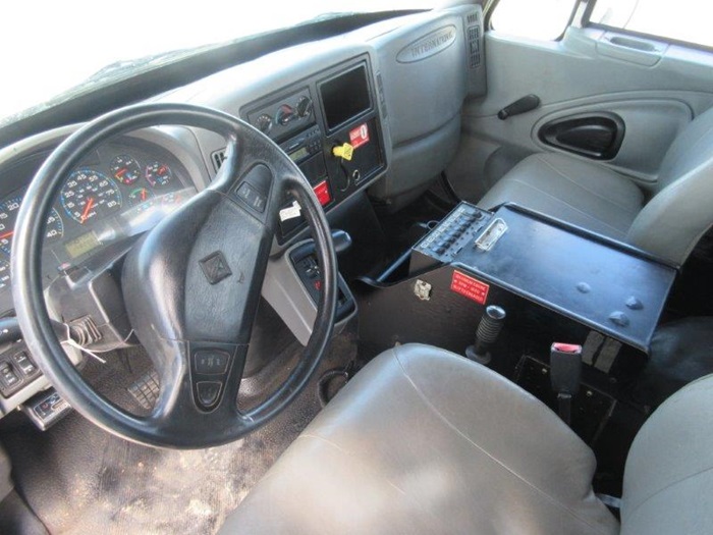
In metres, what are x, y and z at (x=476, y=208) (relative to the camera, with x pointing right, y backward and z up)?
(0.35, -1.57, 0.17)

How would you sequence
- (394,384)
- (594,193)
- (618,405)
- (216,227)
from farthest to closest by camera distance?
(594,193)
(618,405)
(394,384)
(216,227)

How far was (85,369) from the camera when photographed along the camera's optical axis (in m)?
1.37

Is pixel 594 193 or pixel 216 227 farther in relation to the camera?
pixel 594 193

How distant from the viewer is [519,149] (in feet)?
7.46

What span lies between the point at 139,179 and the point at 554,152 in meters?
1.64

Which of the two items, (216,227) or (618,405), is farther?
(618,405)

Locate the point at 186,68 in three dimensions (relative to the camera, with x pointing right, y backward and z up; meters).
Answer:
(-0.42, -1.36, 0.50)

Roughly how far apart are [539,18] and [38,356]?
2.10 m

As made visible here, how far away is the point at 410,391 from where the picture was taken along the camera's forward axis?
105 cm

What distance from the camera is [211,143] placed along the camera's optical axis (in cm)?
113

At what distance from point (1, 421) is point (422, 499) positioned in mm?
1076

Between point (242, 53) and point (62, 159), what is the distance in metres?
0.93

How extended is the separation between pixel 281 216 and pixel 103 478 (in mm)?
914

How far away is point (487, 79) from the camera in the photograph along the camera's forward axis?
2.23 metres

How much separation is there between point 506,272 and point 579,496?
0.55 m

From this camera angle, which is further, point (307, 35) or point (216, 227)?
point (307, 35)

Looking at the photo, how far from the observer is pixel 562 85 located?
6.80 ft

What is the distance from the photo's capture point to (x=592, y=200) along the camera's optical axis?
1.83m

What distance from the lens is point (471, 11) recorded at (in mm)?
2047

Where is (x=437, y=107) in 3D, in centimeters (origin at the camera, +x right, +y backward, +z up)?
(30, -201, 59)

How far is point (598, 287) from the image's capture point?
1.30 meters

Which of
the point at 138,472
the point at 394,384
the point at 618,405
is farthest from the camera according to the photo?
the point at 138,472
